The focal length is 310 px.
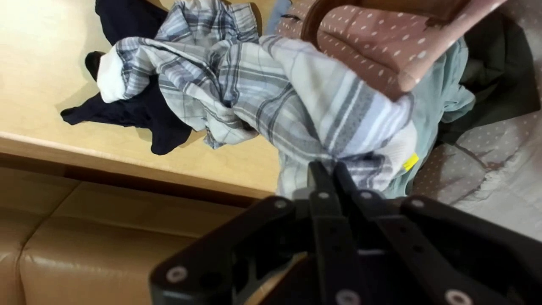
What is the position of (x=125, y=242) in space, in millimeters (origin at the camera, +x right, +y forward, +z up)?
(-405, 858, -247)

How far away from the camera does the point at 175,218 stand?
3.280 feet

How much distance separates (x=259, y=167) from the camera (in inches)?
28.18

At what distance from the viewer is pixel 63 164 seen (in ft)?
3.731

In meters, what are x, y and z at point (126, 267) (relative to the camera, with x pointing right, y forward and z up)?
(-0.385, 0.820, -0.300)

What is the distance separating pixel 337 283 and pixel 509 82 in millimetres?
506

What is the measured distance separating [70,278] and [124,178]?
43.6 cm

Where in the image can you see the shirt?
[262, 80]

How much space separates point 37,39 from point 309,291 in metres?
0.693

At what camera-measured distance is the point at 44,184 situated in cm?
98.0

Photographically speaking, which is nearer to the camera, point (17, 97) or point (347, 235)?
point (347, 235)

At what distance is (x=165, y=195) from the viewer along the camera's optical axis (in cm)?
112.9

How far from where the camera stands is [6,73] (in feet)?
1.907

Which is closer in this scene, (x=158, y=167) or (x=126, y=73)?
(x=126, y=73)

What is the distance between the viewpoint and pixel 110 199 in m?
1.001

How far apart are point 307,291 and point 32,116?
73.4 centimetres

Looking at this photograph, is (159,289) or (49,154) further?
(49,154)

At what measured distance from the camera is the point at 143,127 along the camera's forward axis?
24.13 inches
